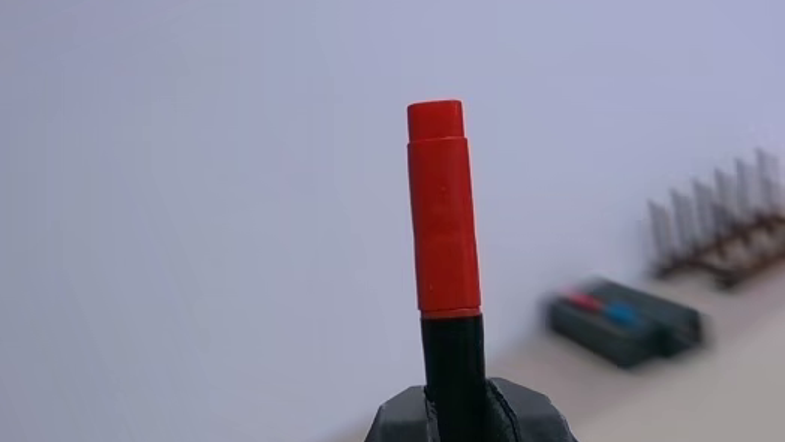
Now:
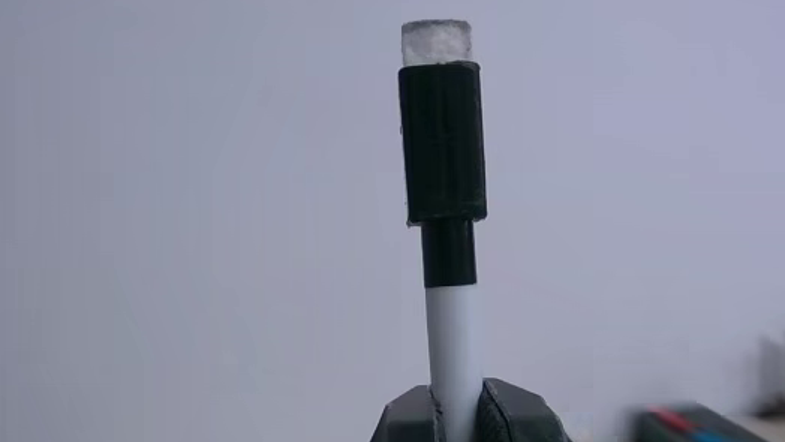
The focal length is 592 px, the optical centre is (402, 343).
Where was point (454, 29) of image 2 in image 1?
moved
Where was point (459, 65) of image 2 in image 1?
moved
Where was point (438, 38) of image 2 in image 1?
moved
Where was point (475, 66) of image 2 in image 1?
moved
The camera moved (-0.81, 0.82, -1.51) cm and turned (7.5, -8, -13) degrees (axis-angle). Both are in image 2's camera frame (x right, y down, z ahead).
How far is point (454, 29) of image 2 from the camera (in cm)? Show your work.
Match in image 1: it moved, so can't triangulate
Depth ≈ 8.9 cm
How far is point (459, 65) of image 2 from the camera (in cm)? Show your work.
Match in image 1: it moved, so can't triangulate
Depth ≈ 8.7 cm
